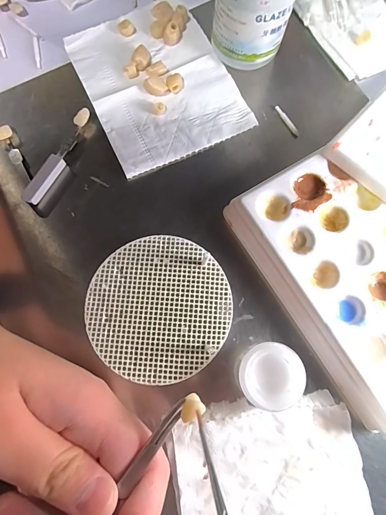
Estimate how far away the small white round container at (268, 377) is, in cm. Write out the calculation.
Edge pixels: (272, 342), (272, 412)
Actual size ≈ 3.6 cm
Size in pixels = 412 − 342 = 70 px
Focal length ≈ 320 px
Depth = focal length × actual size ÷ size in pixels = 320 × 3.6 ÷ 70 = 16.5 cm
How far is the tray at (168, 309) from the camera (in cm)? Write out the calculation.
Edge pixels: (159, 234), (158, 385)
Actual size ≈ 8.3 cm
Size in pixels = √((159 − 158)² + (385 − 234)²) = 151 px
Depth = focal length × actual size ÷ size in pixels = 320 × 8.3 ÷ 151 = 17.6 cm
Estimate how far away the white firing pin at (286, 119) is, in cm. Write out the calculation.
Edge pixels: (275, 105), (298, 136)
Actual size ≈ 2.5 cm
Size in pixels = √((298 − 275)² + (136 − 105)²) = 39 px
Depth = focal length × actual size ÷ size in pixels = 320 × 2.5 ÷ 39 = 20.5 cm
